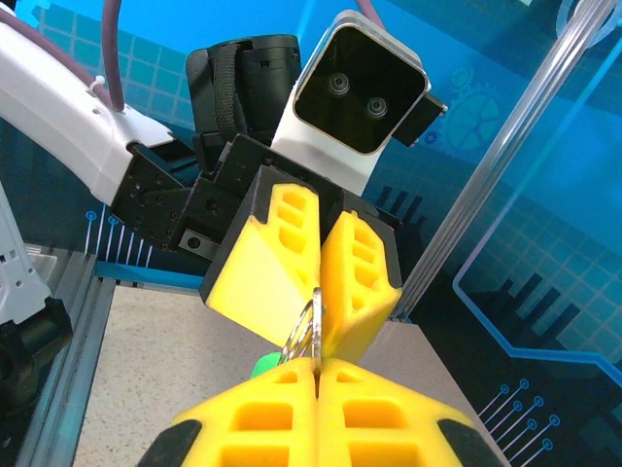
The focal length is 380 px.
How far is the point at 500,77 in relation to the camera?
2.446ft

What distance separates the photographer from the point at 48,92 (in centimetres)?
25.6

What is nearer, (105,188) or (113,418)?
(105,188)

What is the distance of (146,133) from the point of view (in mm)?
279

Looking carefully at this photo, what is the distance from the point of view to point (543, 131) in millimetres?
770

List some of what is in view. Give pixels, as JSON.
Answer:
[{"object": "keyring", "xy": [303, 341]}]

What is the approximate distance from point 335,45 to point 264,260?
0.090 m

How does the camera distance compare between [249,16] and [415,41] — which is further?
[415,41]

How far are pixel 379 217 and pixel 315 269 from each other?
0.257 ft

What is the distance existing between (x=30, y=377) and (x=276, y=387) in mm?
451

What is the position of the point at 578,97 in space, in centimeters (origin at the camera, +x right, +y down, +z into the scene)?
(51.0, -26.7, 72.1)

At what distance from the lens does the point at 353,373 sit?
0.081 metres

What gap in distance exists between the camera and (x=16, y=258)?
365 mm

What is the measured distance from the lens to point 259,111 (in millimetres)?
224

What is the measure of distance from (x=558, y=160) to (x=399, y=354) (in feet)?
1.669

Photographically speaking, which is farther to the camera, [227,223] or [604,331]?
[604,331]

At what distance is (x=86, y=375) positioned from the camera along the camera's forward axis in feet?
1.705

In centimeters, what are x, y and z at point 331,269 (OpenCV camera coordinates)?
(0.7, 1.1, 13.7)
